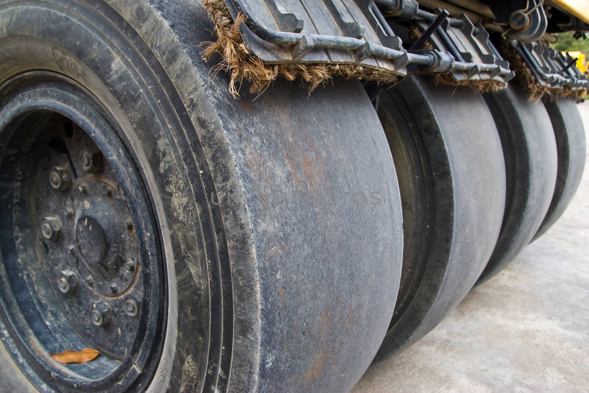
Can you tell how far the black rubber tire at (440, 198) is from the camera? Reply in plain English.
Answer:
The black rubber tire at (440, 198) sits about 7.8 ft away.
